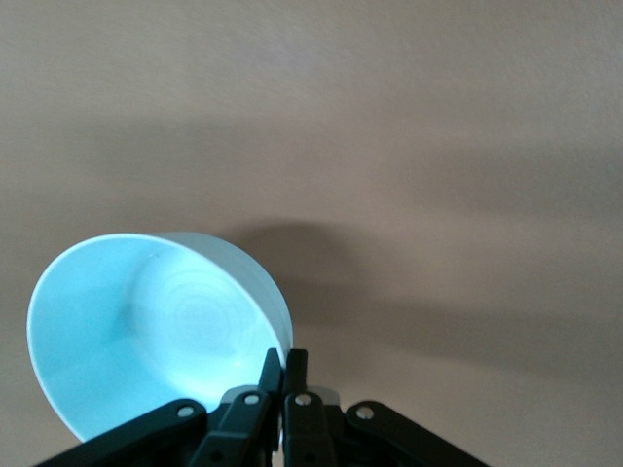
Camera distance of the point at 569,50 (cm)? I'd estimate 15.9cm.
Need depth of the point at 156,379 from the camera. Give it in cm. Close to 19.1cm.
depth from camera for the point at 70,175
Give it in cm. Roughly 24.0cm.
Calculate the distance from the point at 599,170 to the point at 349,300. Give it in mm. About 138mm apart.
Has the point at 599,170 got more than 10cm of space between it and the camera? yes
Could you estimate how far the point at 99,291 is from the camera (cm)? Depth: 17.5cm.
